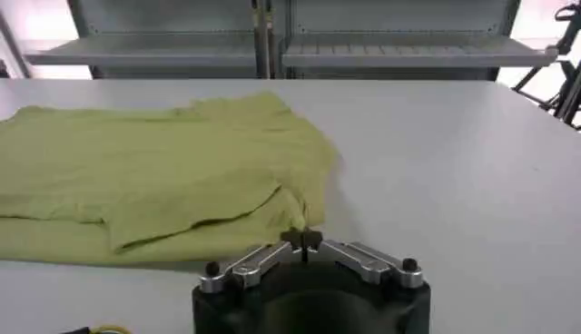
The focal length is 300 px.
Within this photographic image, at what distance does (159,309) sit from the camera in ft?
0.743

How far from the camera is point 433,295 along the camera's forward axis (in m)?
0.229

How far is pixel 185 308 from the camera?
8.91 inches

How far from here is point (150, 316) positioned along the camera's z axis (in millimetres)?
223

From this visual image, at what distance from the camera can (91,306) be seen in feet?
0.755

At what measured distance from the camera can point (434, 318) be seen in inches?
8.40

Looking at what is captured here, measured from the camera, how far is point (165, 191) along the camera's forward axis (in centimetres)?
29.7

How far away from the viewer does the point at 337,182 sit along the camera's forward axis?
368 millimetres
